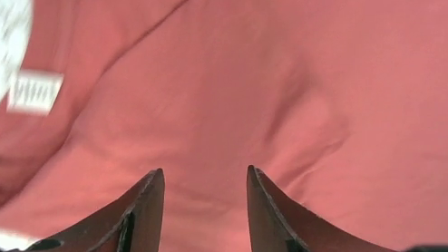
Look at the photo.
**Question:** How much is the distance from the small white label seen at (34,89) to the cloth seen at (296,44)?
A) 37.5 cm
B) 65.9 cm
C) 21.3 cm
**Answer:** C) 21.3 cm

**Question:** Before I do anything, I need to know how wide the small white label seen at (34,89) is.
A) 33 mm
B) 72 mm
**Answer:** A) 33 mm

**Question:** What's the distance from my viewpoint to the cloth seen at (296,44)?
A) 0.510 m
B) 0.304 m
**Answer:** B) 0.304 m

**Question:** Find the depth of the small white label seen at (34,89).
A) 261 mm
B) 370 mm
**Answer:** A) 261 mm

